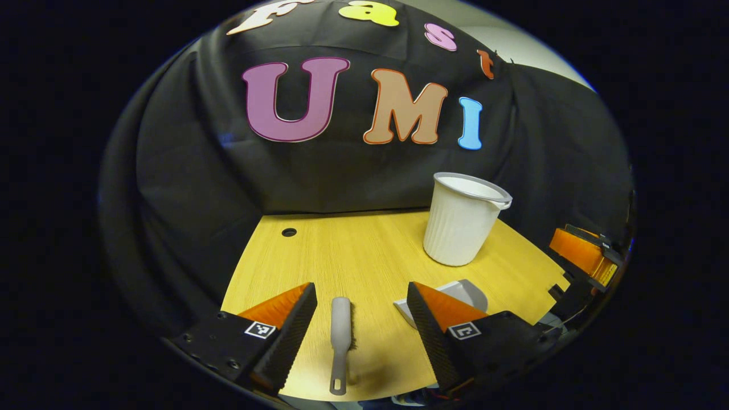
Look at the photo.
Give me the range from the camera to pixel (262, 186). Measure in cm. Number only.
43.4

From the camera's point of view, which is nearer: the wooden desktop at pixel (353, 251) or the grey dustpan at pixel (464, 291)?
grey dustpan

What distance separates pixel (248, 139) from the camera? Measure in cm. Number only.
34.4

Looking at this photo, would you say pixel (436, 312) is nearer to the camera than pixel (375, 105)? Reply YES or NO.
YES

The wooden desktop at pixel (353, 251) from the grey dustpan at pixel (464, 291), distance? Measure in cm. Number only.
25.2

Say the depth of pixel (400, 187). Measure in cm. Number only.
50.1

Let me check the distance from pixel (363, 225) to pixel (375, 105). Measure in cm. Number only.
34.7

